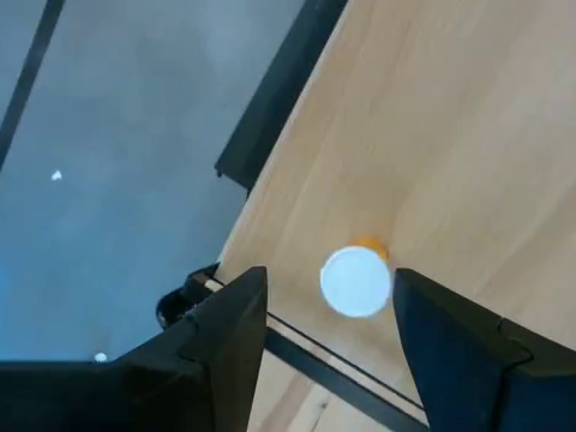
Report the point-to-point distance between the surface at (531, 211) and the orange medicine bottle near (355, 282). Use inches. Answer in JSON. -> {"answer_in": 3.5}
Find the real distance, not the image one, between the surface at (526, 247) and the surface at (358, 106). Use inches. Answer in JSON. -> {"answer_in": 4.1}
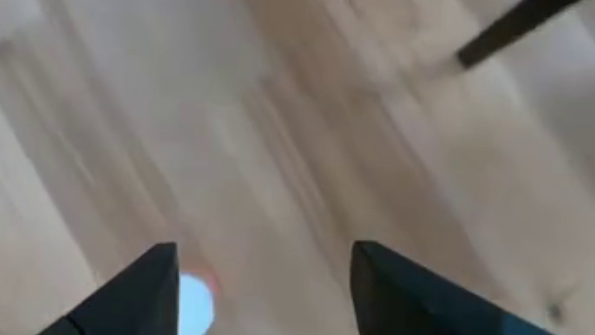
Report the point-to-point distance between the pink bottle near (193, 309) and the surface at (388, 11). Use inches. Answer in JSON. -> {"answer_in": 6.8}
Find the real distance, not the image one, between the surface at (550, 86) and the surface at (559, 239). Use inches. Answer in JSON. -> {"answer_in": 2.9}
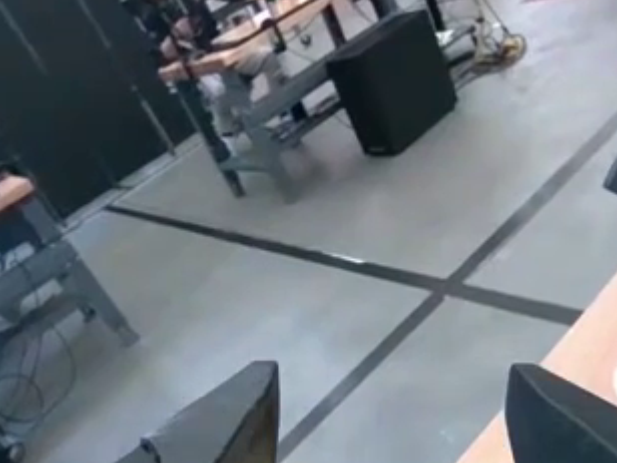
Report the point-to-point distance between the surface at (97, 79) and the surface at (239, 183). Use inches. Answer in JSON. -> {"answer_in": 60.4}
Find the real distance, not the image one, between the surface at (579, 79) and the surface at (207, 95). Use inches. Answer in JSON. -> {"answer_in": 80.5}
